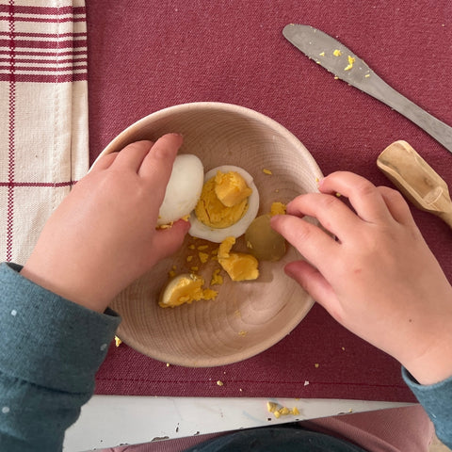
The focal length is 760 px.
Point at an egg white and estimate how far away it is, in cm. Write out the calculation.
Position in the image: (235, 227)
Endpoints: (209, 240), (250, 174)
Apparent size = √((250 − 209)² + (240 − 174)²) = 78 px
Real size ≈ 4.7 cm
Depth = focal length × real size / apparent size = 760 × 4.7 / 78 = 45.8 cm
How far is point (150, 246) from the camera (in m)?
0.412
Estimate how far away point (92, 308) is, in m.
0.399
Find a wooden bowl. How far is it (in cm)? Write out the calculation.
Position in the image: (234, 301)
Endpoints: (202, 365), (242, 107)
Apparent size = √((242 − 202)² + (365 − 107)²) = 261 px
Real size ≈ 15.5 cm
Depth = focal length × real size / apparent size = 760 × 15.5 / 261 = 45.1 cm
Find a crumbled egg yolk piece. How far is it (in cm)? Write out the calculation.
Position in the image: (185, 291)
Endpoints: (161, 296), (215, 290)
Apparent size = √((215 − 161)² + (296 − 290)²) = 54 px
Real size ≈ 3.2 cm
Depth = focal length × real size / apparent size = 760 × 3.2 / 54 = 45.0 cm
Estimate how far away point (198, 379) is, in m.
0.468
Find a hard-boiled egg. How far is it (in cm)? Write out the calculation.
Position in the image: (227, 208)
Endpoints: (205, 239), (244, 169)
Apparent size = √((244 − 205)² + (239 − 169)²) = 80 px
Real size ≈ 4.8 cm
Depth = focal length × real size / apparent size = 760 × 4.8 / 80 = 45.6 cm
